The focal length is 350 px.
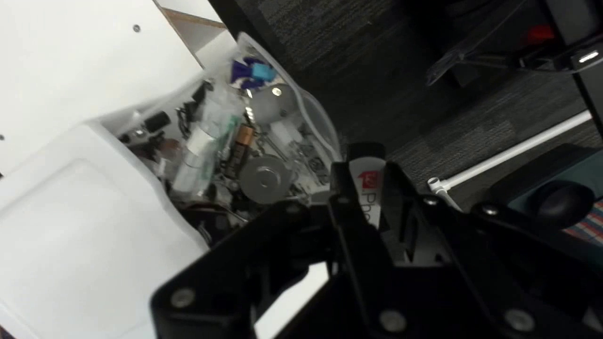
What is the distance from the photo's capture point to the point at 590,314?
8.8 cm

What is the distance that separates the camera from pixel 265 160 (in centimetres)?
29.9

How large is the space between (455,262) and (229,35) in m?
0.661

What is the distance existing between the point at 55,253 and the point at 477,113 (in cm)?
123.5

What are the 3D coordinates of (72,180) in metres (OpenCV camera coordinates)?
(-0.169, 0.007, 0.254)

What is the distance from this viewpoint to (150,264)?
27.6cm

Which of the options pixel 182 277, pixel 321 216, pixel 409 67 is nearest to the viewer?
pixel 182 277

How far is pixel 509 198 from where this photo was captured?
3.721 feet

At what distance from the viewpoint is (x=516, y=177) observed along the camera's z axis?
3.988 feet

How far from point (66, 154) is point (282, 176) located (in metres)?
0.161

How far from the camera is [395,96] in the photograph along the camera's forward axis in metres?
1.170

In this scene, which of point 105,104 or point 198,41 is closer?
point 105,104

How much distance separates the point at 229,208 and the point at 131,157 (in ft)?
0.313

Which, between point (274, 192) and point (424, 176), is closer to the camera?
point (274, 192)

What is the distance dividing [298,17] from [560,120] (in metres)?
0.952

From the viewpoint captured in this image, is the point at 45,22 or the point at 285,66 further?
the point at 285,66

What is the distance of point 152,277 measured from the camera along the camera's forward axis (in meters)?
0.280

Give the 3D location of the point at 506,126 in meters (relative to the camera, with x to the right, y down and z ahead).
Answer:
(0.703, -0.154, 1.198)

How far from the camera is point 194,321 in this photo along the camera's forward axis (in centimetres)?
7.6

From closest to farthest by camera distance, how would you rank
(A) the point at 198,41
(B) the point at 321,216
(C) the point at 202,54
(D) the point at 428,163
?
(B) the point at 321,216, (A) the point at 198,41, (C) the point at 202,54, (D) the point at 428,163

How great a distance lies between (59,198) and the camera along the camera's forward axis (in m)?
0.260

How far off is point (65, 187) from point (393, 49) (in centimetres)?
106.2

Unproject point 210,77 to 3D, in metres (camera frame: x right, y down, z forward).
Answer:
(-0.075, -0.075, 0.278)
